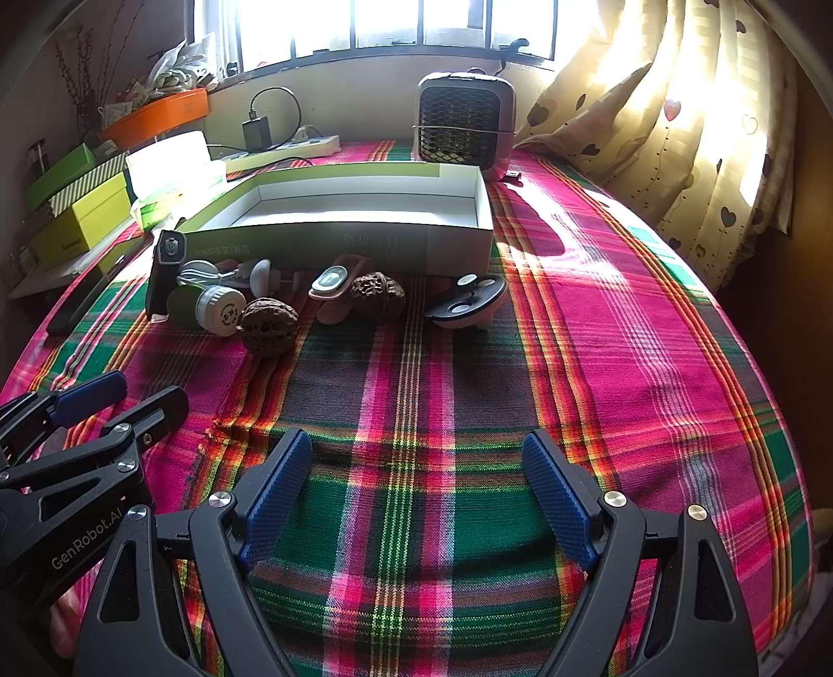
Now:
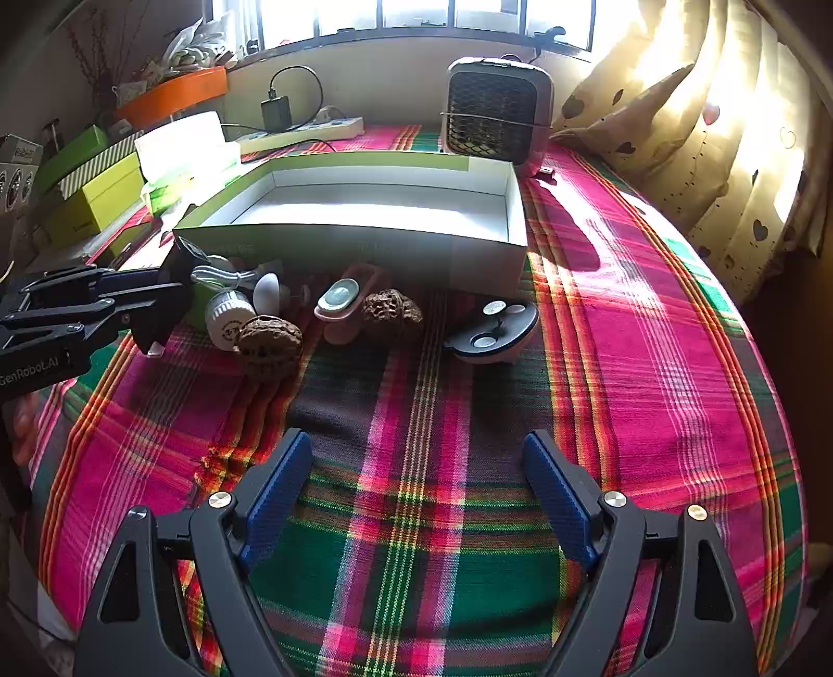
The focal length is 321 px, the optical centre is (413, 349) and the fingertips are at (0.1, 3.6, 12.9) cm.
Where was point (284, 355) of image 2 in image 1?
[284, 330]
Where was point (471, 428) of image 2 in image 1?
[454, 384]
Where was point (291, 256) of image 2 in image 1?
[282, 254]
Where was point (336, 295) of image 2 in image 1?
[328, 279]
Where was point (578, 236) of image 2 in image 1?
[543, 227]
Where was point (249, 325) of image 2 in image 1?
[251, 305]
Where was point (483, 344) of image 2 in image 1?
[459, 310]
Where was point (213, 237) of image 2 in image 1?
[211, 239]
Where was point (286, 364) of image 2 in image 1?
[285, 339]
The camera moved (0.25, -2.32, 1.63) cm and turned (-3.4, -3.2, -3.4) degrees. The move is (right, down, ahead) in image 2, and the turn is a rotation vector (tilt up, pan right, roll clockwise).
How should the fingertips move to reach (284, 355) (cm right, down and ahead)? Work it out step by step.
Match in image 1: (284, 330)
Lens distortion: small
With the camera's turn undone = (284, 330) rotated by (3.4, 3.2, 3.4) degrees = (306, 304)
Parallax in y = 304 − 355 = -51 px
Pixels from centre = 304 − 349 = -45 px
Depth = (focal length × move down − pixels from centre × move ahead) ÷ parallax = (321 × (-2.32) − (-45) × 1.63) ÷ (-51) = (-744.72 − (-73.35)) ÷ (-51) = -671.37 ÷ (-51) = 13.2 cm
Right of the camera ≈ -5.6 cm
Down from the camera ≈ 0.3 cm
Offset = (right, down, depth) − fingertips = (-5.6, 0.3, 13.2) − (0.1, 3.6, 12.9) = (-5.7, -3.3, 0.3) cm
Between the fingers? no
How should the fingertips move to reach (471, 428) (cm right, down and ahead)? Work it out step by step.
Match in image 1: (454, 384)
Lens distortion: small
With the camera's turn undone = (454, 384) rotated by (3.4, 3.2, 3.4) degrees = (471, 368)
Parallax in y = 368 − 428 = -60 px
Pixels from centre = 368 − 349 = 19 px
Depth = (focal length × move down − pixels from centre × move ahead) ÷ parallax = (321 × (-2.32) − 19 × 1.63) ÷ (-60) = (-744.72 − 30.97) ÷ (-60) = -775.69 ÷ (-60) = 12.9 cm
Right of the camera = (x − centre x) × depth ÷ focal length = (471 − 413) × 12.9 ÷ 321 = 2.3 cm
Down from the camera = (y − centre y) × depth ÷ focal length = (428 − 349) × 12.9 ÷ 321 = 3.2 cm
Offset = (right, down, depth) − fingertips = (2.3, 3.2, 12.9) − (0.1, 3.6, 12.9) = (2.2, -0.4, 0.0) cm
Between the fingers? maybe
